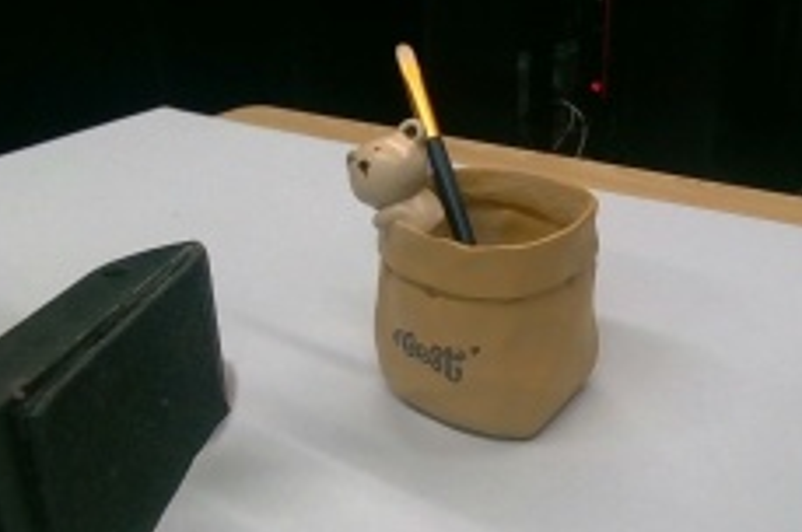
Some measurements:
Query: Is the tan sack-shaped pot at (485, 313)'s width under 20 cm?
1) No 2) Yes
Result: 2
